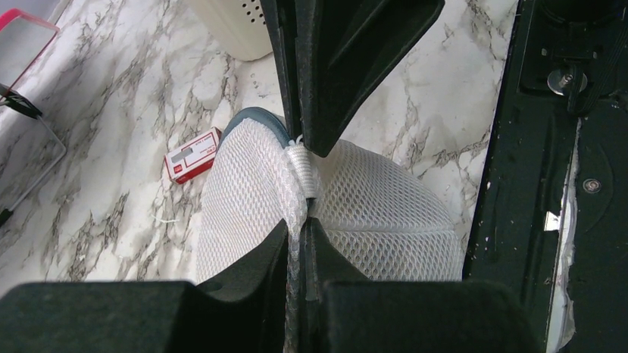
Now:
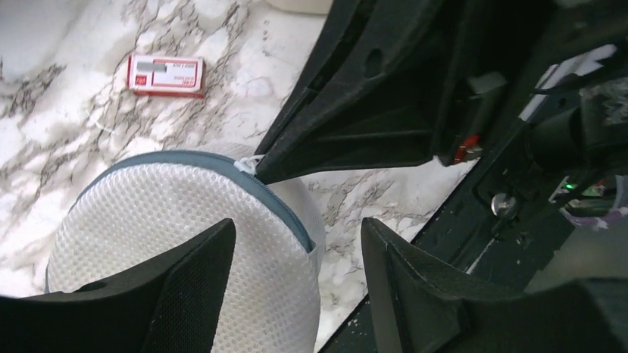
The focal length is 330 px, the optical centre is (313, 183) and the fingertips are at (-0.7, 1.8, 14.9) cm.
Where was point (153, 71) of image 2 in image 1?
[184, 157]
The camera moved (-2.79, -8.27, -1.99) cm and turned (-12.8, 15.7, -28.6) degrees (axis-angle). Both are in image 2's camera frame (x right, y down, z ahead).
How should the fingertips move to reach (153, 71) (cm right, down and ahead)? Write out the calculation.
Same point in image 1: (184, 157)
Lens distortion: small
Without the rotation = (184, 157) rotated by (12.8, -15.7, 28.6) degrees = (111, -28)
Parallax in y = -28 - 71 = -99 px
Pixels from centre = -28 - 183 = -211 px
Depth = (focal length · move down - pixels from centre · move ahead) / parallax = (330 · (-8.27) - (-211) · (-1.99)) / (-99) = (-2729.1 - 419.89) / (-99) = -3148.99 / (-99) = 31.8 cm
Right of the camera ≈ -15.6 cm
Down from the camera ≈ -10.9 cm
Offset = (right, down, depth) - fingertips = (-15.6, -10.9, 31.8) - (-0.7, 1.8, 14.9) = (-14.9, -12.7, 16.9) cm
Between the fingers? no
